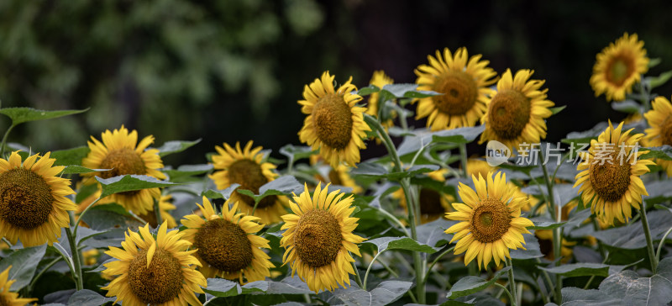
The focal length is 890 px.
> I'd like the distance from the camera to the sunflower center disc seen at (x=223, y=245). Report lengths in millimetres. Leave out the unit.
1542
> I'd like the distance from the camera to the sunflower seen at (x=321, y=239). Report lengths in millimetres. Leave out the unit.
1478
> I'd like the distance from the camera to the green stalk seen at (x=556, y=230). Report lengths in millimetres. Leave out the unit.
1727
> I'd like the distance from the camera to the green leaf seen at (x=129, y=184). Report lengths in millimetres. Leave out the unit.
1560
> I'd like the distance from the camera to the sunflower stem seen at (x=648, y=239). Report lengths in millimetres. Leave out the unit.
1584
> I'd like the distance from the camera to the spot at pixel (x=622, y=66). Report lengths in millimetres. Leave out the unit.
2261
